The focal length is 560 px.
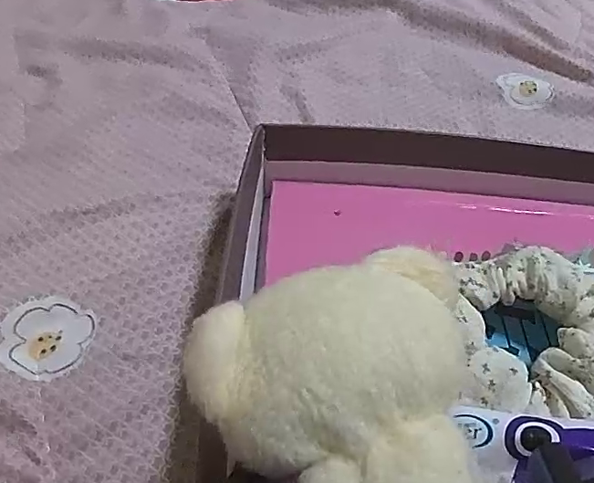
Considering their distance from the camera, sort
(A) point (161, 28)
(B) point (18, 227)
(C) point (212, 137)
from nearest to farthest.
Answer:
(B) point (18, 227) < (C) point (212, 137) < (A) point (161, 28)

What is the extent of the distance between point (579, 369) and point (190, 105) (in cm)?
22.3

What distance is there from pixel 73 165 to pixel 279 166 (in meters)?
0.097

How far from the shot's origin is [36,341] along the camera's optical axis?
0.601ft

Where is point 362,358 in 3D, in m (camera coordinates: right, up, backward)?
(0.012, -0.022, -0.103)

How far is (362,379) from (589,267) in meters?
0.170

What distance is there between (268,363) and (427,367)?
0.031m

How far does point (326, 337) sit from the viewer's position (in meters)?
0.106

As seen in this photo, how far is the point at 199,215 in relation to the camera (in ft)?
0.763

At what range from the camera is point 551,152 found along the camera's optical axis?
245 mm

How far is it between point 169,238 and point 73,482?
10.2 centimetres

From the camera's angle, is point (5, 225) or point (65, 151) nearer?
point (5, 225)

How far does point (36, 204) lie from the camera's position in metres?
0.228

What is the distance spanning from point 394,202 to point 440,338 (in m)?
0.143

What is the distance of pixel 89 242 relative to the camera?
0.216 meters

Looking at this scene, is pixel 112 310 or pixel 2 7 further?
pixel 2 7

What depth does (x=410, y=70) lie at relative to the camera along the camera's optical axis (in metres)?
0.322

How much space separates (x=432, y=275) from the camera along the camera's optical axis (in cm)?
12.7

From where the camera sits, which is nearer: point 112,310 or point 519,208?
point 112,310

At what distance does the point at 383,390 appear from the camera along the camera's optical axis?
10.1cm

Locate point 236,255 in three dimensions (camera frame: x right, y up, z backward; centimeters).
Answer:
(-2.1, -0.4, -19.1)

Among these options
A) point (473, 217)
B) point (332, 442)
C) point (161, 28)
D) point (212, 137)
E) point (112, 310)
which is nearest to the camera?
point (332, 442)

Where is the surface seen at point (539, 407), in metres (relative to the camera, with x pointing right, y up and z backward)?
(0.071, -0.049, -0.150)
